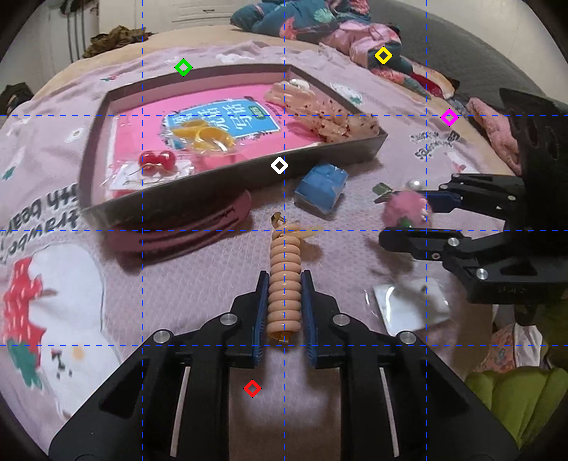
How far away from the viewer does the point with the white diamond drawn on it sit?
Roughly 0.163 m.
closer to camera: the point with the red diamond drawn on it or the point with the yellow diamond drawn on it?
Pretty sure it's the point with the red diamond drawn on it.
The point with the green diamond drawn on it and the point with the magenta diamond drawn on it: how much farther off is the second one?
Something like 0.275 m.
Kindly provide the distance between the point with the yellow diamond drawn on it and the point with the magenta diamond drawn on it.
Close to 0.348 m.
